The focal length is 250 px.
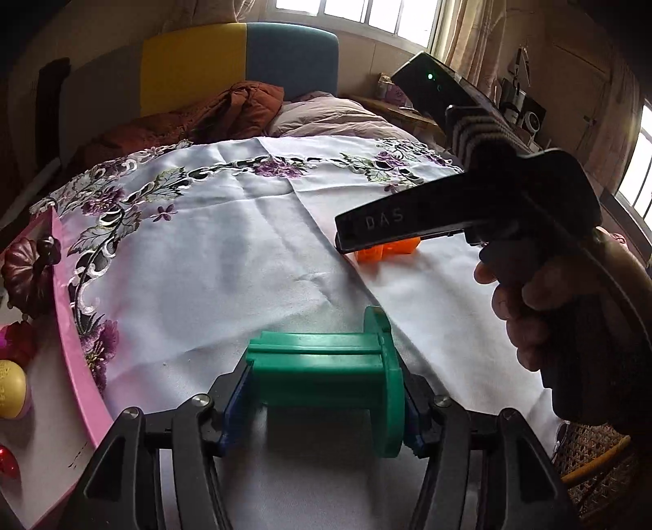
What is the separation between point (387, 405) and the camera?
7.5 centimetres

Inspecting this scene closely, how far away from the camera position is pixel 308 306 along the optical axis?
0.157 m

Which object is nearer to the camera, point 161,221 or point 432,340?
point 432,340

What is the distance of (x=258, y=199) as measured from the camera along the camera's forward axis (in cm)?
23.3

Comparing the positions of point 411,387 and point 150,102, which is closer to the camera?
point 411,387

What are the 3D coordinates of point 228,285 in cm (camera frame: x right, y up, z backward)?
(-6.0, -0.1, -15.7)

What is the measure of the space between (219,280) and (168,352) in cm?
6.0

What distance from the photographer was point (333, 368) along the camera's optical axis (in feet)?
0.294

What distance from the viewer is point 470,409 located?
0.119m

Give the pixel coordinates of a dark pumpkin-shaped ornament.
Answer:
[29,272]

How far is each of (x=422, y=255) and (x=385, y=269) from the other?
0.166 feet

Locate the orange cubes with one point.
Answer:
(387, 248)

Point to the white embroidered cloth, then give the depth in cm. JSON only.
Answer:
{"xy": [212, 260], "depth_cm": 16.9}

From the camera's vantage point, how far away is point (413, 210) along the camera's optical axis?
0.095 metres

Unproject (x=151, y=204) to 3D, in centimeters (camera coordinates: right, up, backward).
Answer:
(-17.2, 8.2, -20.4)

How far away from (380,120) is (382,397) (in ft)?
2.323

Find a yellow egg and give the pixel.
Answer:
[12,389]

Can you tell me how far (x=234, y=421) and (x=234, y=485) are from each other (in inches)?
1.81

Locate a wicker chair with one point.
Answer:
(591, 457)

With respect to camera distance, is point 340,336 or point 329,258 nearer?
point 340,336

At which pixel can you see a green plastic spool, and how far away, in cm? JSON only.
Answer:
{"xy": [326, 377], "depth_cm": 9.0}

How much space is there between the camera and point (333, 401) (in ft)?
0.305

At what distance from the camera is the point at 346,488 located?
0.087 meters
